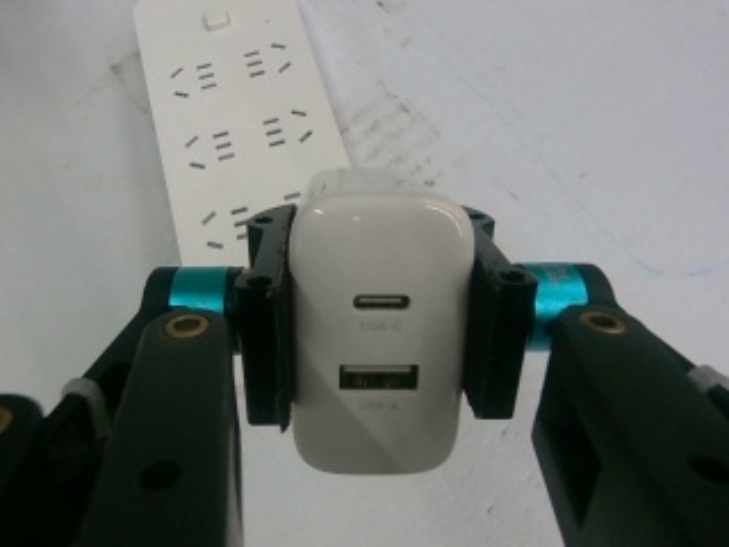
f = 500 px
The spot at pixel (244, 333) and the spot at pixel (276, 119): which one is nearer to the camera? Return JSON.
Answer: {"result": "spot at pixel (244, 333)"}
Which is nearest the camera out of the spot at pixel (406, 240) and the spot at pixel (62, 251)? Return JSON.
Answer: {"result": "spot at pixel (406, 240)"}
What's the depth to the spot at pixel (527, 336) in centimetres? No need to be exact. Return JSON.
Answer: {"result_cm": 9}
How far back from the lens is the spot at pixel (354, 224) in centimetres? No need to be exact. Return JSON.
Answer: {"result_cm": 9}
